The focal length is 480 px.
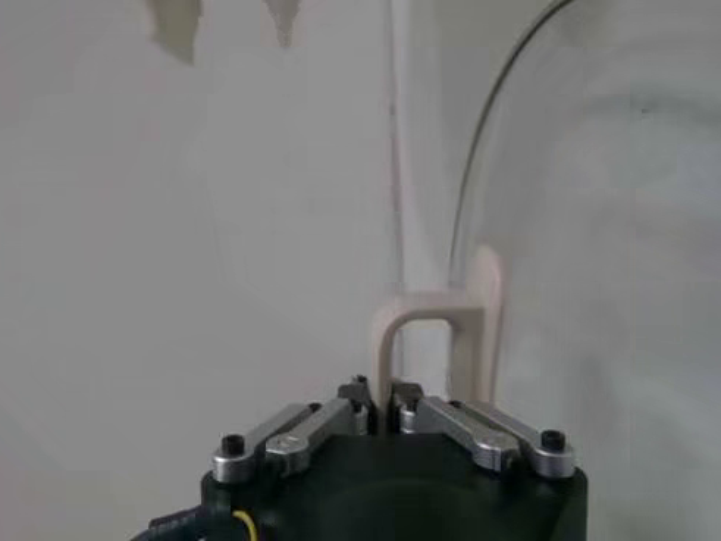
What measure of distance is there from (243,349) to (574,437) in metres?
0.45

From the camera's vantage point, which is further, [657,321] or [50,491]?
[50,491]

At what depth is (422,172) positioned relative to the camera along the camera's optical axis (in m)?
0.48

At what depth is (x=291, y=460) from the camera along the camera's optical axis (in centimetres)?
15.2

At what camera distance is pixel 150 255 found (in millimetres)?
565

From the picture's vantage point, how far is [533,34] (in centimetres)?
25.2

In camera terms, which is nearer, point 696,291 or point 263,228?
point 696,291

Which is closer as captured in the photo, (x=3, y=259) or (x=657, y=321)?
(x=657, y=321)

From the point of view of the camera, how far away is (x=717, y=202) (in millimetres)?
154

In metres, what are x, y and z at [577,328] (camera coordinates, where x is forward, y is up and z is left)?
(0.234, -0.028, -0.105)

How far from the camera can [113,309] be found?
572 mm

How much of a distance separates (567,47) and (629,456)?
18.4cm

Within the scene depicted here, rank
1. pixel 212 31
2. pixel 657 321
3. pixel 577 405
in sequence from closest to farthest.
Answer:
pixel 657 321, pixel 577 405, pixel 212 31

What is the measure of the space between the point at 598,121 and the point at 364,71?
0.40m

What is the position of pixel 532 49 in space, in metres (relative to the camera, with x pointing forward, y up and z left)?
(0.253, 0.115, -0.090)

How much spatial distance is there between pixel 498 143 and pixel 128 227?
0.43 meters

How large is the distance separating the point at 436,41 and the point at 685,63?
0.28 m

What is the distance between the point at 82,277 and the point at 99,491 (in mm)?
293

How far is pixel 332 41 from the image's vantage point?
543 mm

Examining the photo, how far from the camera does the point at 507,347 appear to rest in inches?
12.40

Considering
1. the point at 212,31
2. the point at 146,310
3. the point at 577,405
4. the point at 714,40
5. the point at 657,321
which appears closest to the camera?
the point at 714,40

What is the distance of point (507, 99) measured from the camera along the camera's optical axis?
28.6 centimetres

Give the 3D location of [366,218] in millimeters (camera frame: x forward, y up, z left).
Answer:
(595, 64, -7)
